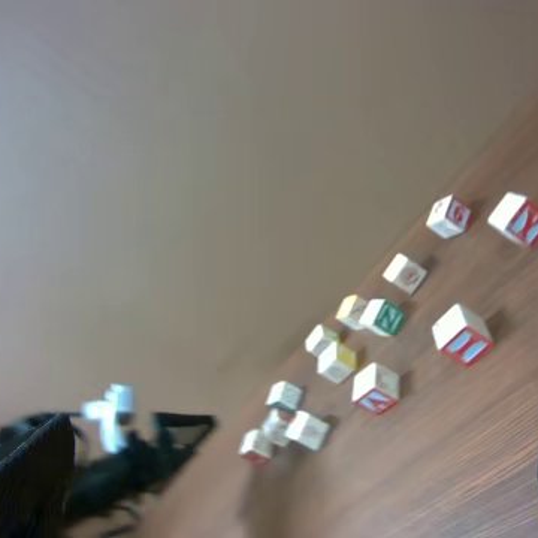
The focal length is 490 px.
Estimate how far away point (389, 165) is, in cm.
58.0
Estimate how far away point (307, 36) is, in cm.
51.1
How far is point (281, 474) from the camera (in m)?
0.545
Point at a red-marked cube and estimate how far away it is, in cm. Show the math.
Position in the image: (377, 380)
Edges: (354, 377), (398, 400)
Span in pixels = sqrt((398 - 354)^2 + (400 - 377)^2) = 50 px
True span: about 4.4 cm
Depth = focal length * true span / span in pixels = 490 * 4.4 / 50 = 43.1 cm
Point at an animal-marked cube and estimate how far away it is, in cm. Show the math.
Position in the image: (459, 329)
Edges: (442, 316), (481, 355)
Span in pixels = sqrt((481 - 442)^2 + (355 - 316)^2) = 55 px
True span: about 4.0 cm
Depth = focal length * true span / span in pixels = 490 * 4.0 / 55 = 35.6 cm
